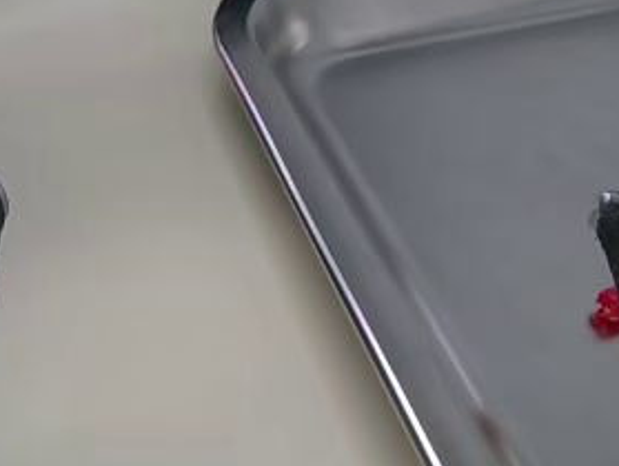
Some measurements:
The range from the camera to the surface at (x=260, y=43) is 26.3 centimetres.
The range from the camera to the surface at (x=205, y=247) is 22.4 centimetres.
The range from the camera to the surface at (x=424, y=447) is 16.0 centimetres.
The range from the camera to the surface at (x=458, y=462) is 16.0 centimetres.
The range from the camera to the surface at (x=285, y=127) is 22.3 centimetres.
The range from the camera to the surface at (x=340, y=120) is 25.9 centimetres.
